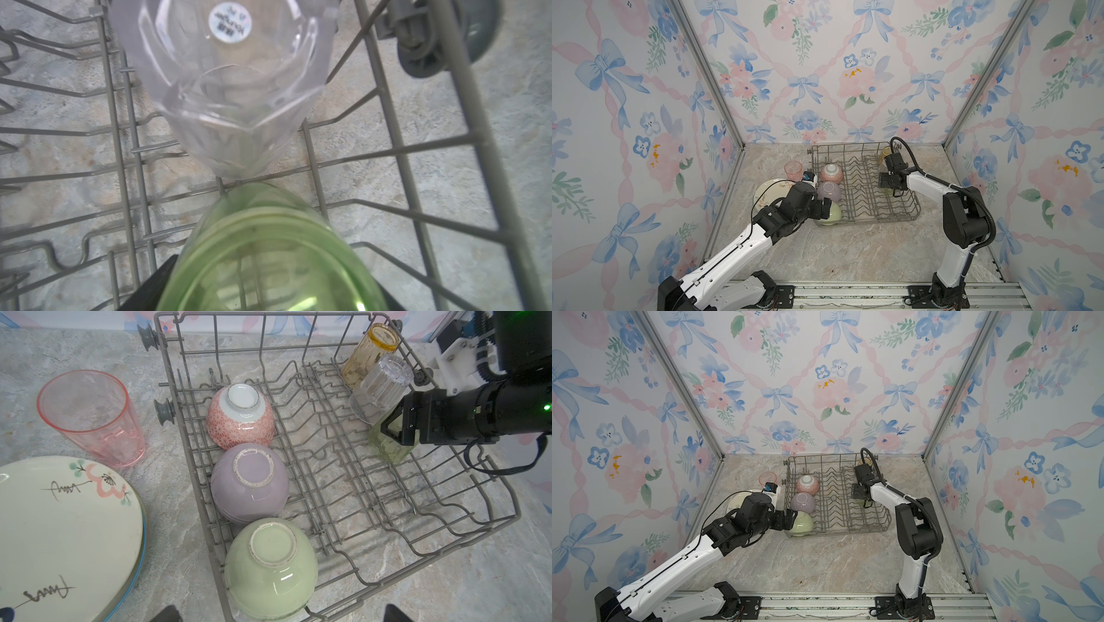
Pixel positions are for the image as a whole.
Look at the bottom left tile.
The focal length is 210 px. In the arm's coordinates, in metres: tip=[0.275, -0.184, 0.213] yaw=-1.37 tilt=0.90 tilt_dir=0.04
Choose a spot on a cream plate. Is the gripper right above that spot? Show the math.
Cream plate: pixel (52, 537)
Going straight down, the gripper lands at: (252, 606)
Gap right in the picture: about -0.221 m
Gap up in the picture: about 0.065 m
Picture right, in the arm's axes = (cos(yaw), sin(yaw)) = (cos(-1.37), sin(-1.37)) = (0.199, -0.980)
Picture up, in the arm's axes = (-sin(yaw), cos(yaw)) = (0.980, 0.199)
Move = gap right * picture right + gap up * picture up = -0.221 * (0.199, -0.980) + 0.065 * (0.980, 0.199) = (0.020, 0.230) m
Target = tip + move = (0.275, -0.184) + (0.020, 0.230) = (0.295, 0.046) m
Distance to move = sqrt(0.020^2 + 0.230^2) = 0.231 m
Lined up (within 0.02 m)? 0.231 >= 0.02, so no
